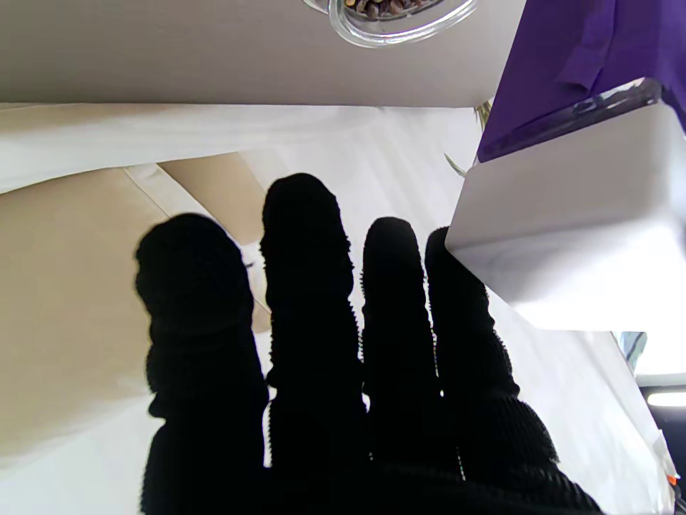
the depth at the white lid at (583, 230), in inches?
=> It's 2.9 in away.
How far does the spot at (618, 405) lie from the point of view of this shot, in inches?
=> Its depth is about 31.2 in.
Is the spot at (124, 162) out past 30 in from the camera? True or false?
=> False.
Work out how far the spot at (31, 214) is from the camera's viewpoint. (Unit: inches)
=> I'd estimate 14.0 in.
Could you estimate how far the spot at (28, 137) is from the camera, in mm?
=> Close to 371 mm.
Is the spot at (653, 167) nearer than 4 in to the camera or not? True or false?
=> True.
